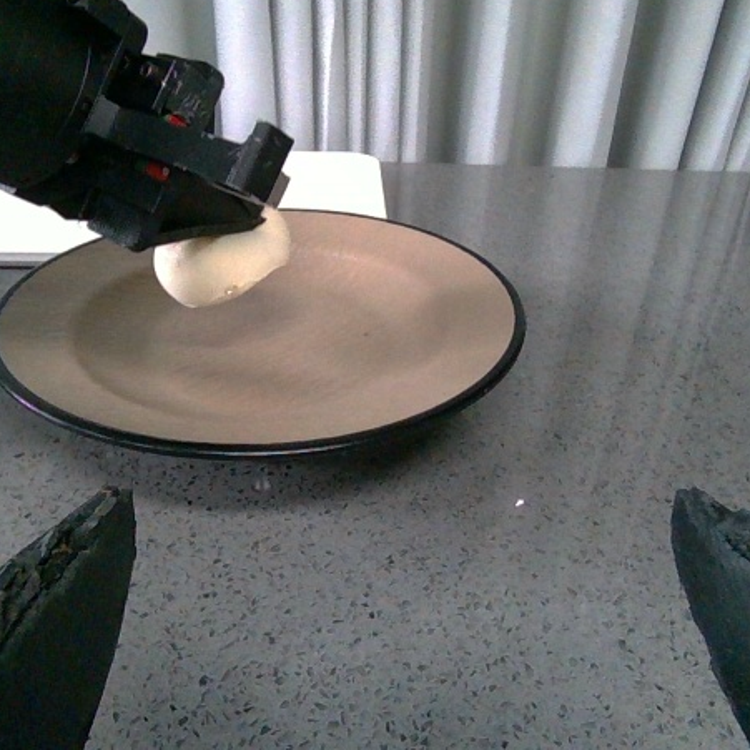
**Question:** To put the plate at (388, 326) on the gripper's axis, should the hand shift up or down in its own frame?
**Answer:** down

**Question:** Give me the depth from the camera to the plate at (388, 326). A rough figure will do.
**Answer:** 12 inches

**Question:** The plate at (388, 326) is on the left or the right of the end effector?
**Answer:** right

